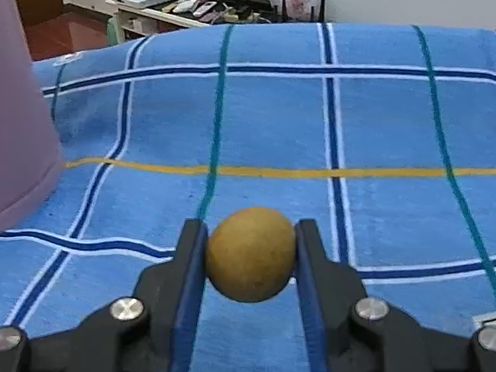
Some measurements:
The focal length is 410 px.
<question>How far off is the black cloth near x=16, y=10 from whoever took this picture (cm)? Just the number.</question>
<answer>black cloth not found</answer>
<question>cloth visible?</question>
<answer>yes</answer>
